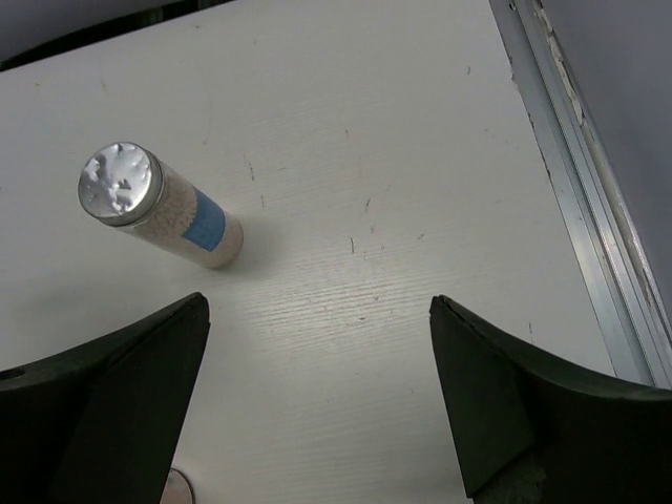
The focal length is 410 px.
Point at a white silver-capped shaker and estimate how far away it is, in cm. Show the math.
Position in the image: (159, 210)
Edge pixels: (143, 239), (181, 176)
Apparent span = sqrt((181 - 143)^2 + (239 - 176)^2) = 74 px
True span ≈ 5.4 cm
Distance = focal length * true span / apparent span = 410 * 5.4 / 74 = 29.9 cm
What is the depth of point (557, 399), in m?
0.065
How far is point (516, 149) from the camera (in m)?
0.381
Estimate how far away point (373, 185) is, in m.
0.398
